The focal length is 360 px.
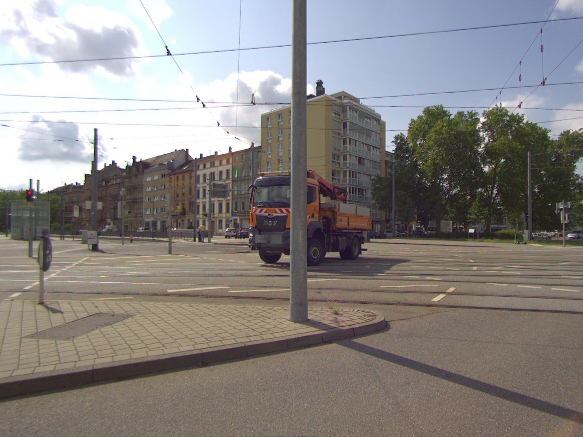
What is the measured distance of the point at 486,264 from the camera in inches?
532

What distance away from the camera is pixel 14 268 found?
11799 mm

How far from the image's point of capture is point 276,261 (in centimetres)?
1425

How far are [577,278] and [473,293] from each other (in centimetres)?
470

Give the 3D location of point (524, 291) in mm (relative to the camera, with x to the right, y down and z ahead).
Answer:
(5100, 1537, 7824)

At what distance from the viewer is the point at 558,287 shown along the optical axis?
27.1 feet

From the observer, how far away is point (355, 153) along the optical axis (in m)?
63.8

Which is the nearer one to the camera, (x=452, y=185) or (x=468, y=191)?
(x=468, y=191)

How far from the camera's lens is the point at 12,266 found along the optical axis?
40.6ft

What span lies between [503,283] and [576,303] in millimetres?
2223

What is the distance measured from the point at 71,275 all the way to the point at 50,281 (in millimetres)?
1000

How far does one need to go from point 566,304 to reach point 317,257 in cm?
863

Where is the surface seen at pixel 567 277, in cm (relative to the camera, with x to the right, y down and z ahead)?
(776, 159, 1004)

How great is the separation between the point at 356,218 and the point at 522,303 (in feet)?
36.5

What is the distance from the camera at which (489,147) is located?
167 feet

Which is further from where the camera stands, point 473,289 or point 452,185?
point 452,185

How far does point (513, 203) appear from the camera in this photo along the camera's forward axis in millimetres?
54584

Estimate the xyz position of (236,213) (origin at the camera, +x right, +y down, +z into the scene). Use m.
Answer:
(-11.42, -1.05, 74.21)

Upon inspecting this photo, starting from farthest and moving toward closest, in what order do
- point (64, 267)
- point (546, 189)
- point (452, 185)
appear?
1. point (452, 185)
2. point (546, 189)
3. point (64, 267)

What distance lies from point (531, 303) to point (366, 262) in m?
7.82

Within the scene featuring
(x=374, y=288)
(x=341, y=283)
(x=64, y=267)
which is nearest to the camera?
(x=374, y=288)

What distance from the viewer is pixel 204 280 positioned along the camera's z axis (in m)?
9.12

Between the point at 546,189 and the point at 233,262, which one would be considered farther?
the point at 546,189
